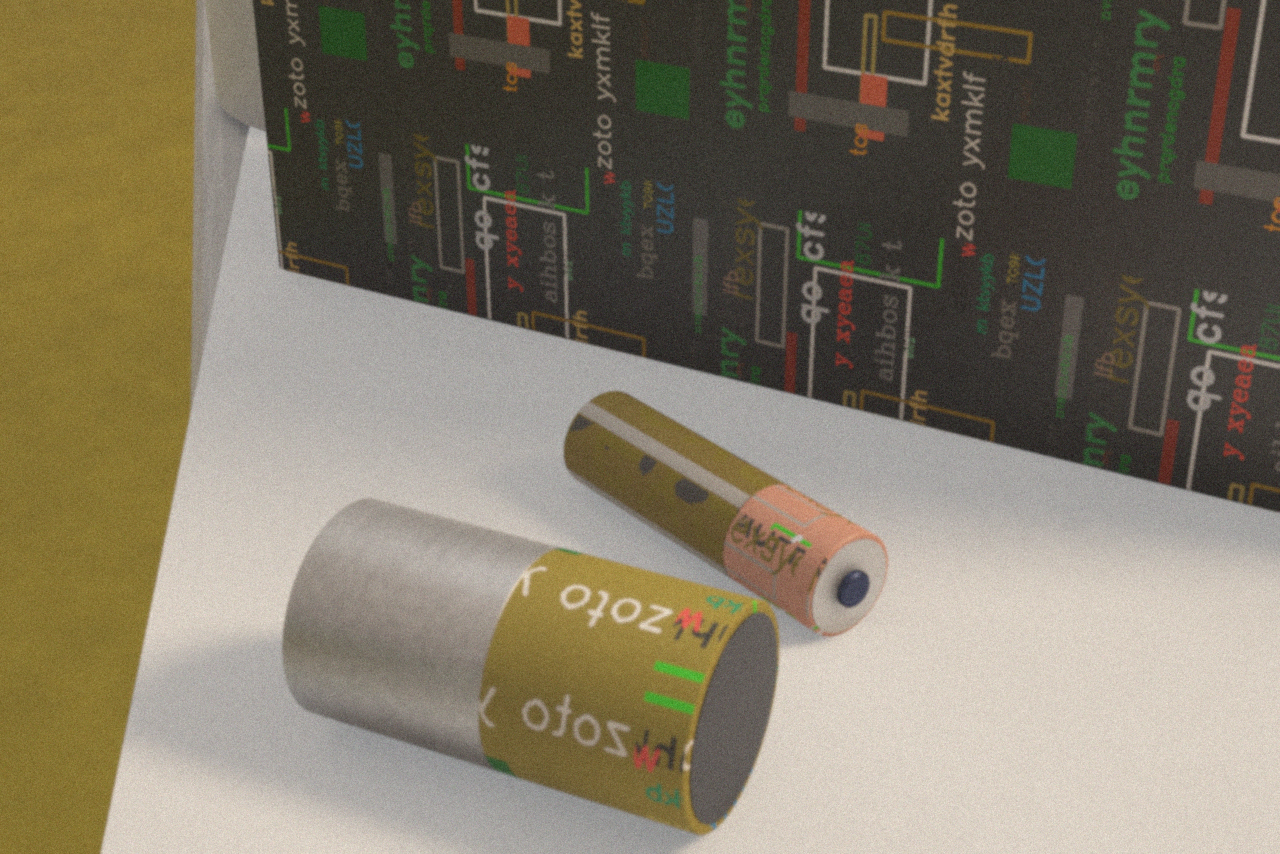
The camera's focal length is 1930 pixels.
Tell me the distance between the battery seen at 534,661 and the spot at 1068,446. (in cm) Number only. 11
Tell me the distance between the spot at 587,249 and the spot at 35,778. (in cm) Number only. 110
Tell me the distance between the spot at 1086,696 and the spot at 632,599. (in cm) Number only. 6
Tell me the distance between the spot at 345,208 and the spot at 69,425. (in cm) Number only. 148
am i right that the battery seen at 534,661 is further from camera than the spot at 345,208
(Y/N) N.
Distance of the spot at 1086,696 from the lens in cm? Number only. 23
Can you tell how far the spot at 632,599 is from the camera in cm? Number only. 20
